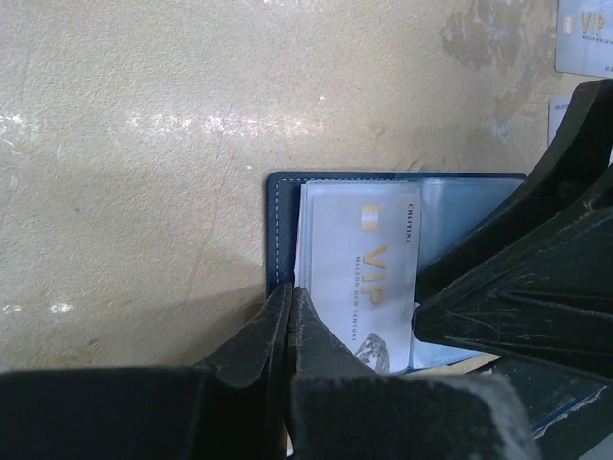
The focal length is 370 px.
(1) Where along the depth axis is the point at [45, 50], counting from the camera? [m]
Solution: About 0.11 metres from the camera.
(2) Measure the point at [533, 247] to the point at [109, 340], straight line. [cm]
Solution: roughly 15 centimetres
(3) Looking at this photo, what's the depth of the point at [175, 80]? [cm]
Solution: Roughly 12 centimetres from the viewpoint.
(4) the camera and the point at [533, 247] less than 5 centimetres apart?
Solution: no
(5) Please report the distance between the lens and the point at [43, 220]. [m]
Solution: Looks like 0.11 metres.
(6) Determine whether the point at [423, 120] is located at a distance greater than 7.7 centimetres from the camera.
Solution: yes
